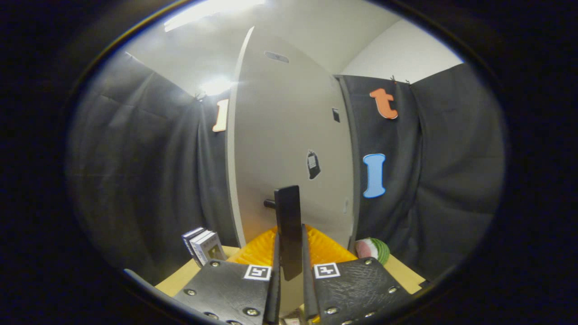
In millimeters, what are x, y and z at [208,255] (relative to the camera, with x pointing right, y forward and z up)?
(-397, 501, -474)

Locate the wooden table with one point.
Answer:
[179, 280]

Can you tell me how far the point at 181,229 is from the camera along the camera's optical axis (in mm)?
689

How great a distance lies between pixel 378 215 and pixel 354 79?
1.164 meters

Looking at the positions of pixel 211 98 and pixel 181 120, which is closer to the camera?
pixel 181 120

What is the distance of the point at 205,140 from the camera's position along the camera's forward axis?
965 millimetres

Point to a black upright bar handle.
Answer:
(288, 211)

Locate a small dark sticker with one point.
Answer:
(313, 164)

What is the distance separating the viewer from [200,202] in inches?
35.53

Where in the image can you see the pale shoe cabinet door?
[289, 136]

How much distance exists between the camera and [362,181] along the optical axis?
888 mm

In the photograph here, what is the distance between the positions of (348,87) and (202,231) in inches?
55.00

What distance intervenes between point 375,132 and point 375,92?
1.181ft

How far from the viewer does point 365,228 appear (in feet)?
2.953

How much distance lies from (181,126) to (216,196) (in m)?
0.655

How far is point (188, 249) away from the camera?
474mm

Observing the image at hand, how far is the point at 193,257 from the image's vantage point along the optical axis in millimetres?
474

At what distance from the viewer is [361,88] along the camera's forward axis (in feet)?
2.776

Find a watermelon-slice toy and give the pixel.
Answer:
(374, 249)

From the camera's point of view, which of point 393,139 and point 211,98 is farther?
point 211,98

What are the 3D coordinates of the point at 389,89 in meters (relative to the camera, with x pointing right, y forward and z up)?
(0.739, 0.782, 0.686)
